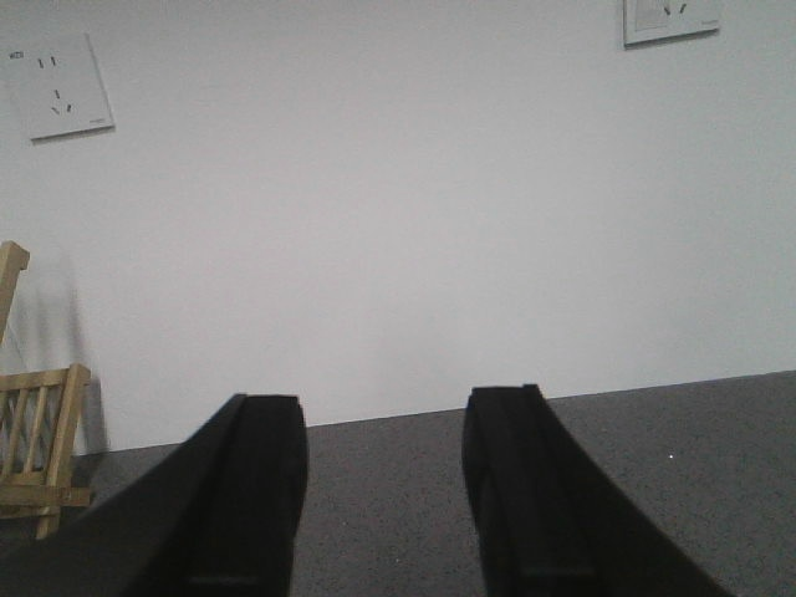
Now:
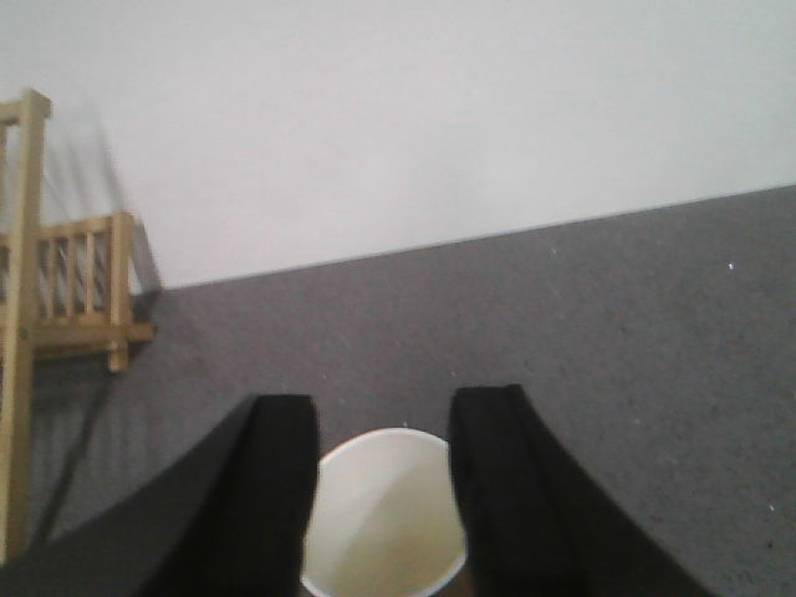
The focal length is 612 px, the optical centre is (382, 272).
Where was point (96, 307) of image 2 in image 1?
[35, 467]
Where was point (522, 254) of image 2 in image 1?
hidden
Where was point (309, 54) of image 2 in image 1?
[282, 233]
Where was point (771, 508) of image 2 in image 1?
out of view
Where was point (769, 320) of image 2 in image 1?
[708, 515]
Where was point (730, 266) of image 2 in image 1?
[671, 457]
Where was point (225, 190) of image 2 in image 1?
[187, 352]
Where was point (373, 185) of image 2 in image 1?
[332, 356]
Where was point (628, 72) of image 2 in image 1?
[568, 270]
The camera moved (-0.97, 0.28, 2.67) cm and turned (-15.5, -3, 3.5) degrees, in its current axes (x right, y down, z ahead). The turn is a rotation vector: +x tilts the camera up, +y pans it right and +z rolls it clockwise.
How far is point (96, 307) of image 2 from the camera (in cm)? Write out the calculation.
Match in image 1: (35, 467)
Lens distortion: small
With the camera's turn undone = (35, 467) rotated by (15.5, 3, -3.5) degrees = (99, 311)
Shift in y = 311 - 307 = 4 px, too small to triangulate
Estimated depth ≈ 69.8 cm
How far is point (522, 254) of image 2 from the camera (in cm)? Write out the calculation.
Match in image 1: hidden, so can't triangulate
Estimated depth ≈ 65.0 cm
